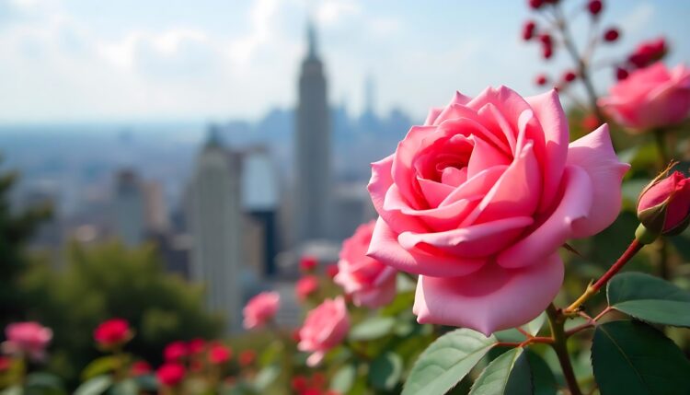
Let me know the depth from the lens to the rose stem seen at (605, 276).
11.9 in

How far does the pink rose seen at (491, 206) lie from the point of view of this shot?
11.0 in

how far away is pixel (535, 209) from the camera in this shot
11.3 in

